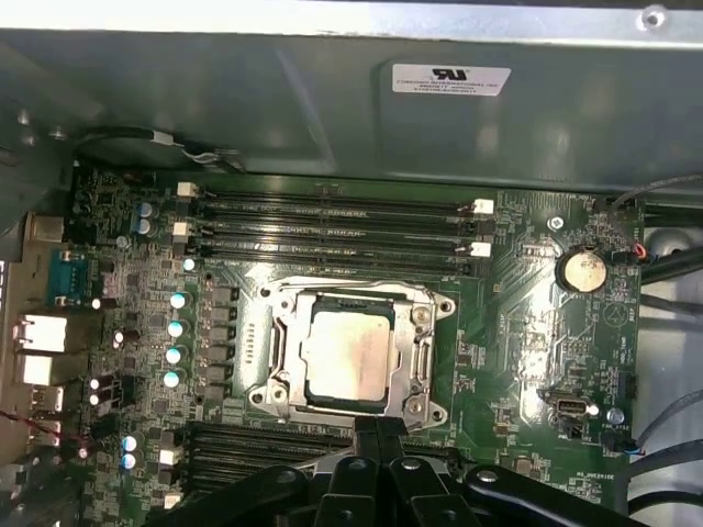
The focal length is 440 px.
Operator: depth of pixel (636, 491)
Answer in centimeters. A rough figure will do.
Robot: 23
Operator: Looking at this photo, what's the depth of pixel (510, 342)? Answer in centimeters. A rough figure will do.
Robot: 22
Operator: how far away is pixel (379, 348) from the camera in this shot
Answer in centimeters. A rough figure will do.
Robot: 22
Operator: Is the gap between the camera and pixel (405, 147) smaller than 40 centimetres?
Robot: Yes.
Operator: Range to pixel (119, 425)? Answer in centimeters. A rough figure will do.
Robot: 24
